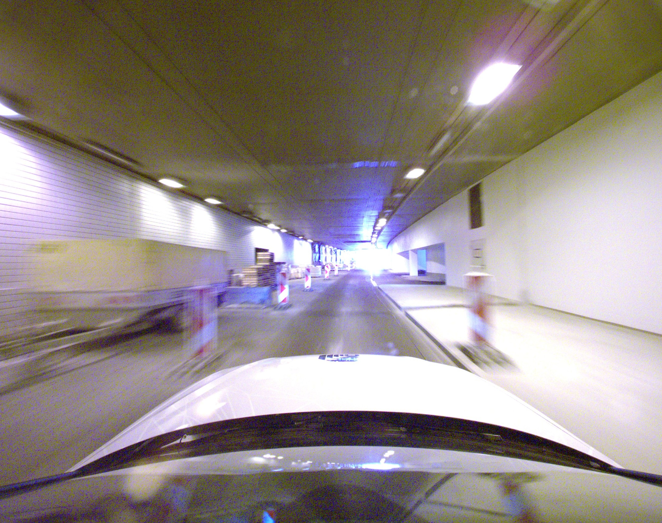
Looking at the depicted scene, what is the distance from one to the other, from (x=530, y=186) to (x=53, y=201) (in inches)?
466

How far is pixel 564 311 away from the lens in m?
5.83

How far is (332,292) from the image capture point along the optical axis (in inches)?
480

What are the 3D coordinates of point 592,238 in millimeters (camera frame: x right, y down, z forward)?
(5332, -451, 5142)

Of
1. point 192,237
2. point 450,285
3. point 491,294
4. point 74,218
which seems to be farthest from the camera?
point 450,285

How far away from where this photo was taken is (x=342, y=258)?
214 ft

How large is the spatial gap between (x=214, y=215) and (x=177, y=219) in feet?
8.99

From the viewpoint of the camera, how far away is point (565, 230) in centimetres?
575

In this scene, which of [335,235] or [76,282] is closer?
[76,282]

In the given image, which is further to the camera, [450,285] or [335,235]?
[335,235]

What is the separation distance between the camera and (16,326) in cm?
490

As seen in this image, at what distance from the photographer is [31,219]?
207 inches

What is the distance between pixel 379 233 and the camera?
2691cm

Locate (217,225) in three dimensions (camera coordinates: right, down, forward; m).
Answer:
(-6.04, -1.76, 12.72)

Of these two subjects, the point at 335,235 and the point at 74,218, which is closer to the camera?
the point at 74,218

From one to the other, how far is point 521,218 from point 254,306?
28.5 feet

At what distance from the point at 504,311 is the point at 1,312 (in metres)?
10.6

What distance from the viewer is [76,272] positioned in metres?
4.30

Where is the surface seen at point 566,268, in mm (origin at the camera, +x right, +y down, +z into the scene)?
(5386, 197, 5785)

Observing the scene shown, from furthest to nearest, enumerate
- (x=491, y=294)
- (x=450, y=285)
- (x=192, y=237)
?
(x=450, y=285) → (x=192, y=237) → (x=491, y=294)

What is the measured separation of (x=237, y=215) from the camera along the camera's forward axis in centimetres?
1466

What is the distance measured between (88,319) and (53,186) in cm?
371

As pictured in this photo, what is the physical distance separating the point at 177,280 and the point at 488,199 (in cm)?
978
